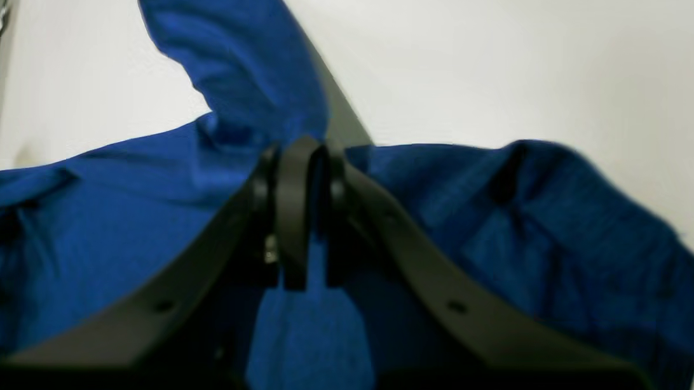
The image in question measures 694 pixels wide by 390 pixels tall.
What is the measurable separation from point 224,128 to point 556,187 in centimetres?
19.9

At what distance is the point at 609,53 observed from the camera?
15.6 cm

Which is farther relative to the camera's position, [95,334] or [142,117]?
[142,117]

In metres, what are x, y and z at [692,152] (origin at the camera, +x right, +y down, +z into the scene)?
(0.134, -0.017, 0.140)

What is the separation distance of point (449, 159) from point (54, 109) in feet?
1.529

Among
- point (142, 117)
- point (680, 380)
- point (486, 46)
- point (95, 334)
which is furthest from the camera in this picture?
point (142, 117)

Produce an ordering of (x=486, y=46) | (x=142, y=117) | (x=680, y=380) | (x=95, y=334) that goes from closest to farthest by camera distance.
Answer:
1. (x=95, y=334)
2. (x=680, y=380)
3. (x=486, y=46)
4. (x=142, y=117)

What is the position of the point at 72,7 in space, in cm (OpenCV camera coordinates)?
(-34.9, -23.9, 41.4)

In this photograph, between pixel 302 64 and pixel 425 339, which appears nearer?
pixel 425 339

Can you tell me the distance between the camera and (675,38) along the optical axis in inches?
5.73

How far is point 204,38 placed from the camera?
25.9cm

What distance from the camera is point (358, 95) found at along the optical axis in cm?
21.3

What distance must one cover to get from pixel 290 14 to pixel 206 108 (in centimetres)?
9.1

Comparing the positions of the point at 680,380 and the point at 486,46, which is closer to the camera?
the point at 680,380

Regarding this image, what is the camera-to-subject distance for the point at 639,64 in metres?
0.151

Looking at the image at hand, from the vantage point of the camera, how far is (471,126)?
17.8 centimetres

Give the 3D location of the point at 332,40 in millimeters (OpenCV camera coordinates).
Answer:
(-10, -101, 226)

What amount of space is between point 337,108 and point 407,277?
0.543ft

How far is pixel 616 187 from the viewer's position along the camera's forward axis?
0.490ft

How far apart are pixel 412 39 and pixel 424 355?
18.6 centimetres

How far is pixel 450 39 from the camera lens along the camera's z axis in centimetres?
19.3

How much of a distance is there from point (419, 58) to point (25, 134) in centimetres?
50.6

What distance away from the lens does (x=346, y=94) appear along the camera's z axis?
21.6cm
